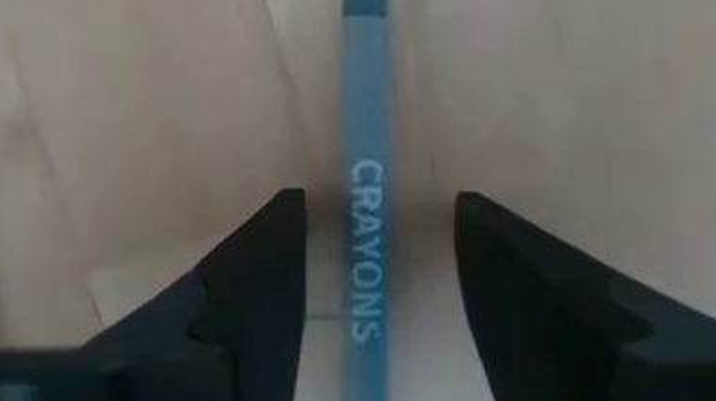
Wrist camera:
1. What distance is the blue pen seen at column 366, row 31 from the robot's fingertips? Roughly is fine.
approx. 4 cm
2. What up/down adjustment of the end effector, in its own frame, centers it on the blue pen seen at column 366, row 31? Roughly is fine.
3 cm up
